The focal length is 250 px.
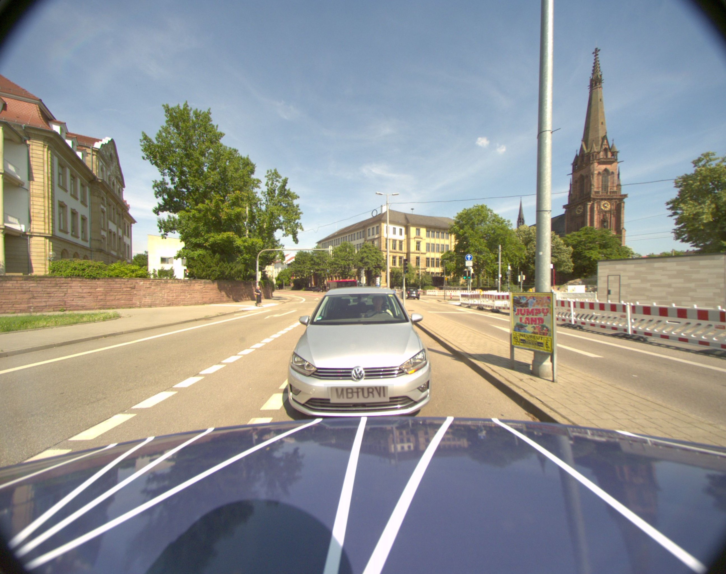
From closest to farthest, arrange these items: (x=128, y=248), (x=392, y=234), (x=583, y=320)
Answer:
1. (x=583, y=320)
2. (x=128, y=248)
3. (x=392, y=234)

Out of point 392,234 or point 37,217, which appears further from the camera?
point 392,234

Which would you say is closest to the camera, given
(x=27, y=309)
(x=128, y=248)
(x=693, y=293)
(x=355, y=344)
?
(x=355, y=344)

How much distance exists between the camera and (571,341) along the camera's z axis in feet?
25.8

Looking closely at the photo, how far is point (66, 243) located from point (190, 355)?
32.6 meters

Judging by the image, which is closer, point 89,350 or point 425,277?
point 89,350

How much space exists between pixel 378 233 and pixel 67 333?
6591 centimetres

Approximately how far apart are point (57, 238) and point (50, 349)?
26549mm

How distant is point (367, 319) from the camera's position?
204 inches

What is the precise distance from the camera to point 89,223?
32026 millimetres

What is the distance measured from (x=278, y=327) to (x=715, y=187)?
5829 cm

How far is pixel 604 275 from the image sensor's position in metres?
12.7

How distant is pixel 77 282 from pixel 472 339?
23385mm

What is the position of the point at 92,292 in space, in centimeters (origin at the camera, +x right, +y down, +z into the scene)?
(-1801, 20, 1688)

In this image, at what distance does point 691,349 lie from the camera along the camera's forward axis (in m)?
6.38

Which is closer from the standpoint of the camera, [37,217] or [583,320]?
[583,320]

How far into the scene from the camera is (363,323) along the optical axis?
4.79 meters

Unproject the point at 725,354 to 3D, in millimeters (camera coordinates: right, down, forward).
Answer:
(8185, 1457, 5775)

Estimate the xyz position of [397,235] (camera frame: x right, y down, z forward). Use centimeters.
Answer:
(937, -1542, 7202)

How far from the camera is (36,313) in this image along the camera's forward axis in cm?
1513

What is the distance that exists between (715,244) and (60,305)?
67.2m

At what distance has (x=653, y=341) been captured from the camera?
722cm

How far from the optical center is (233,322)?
13.5m
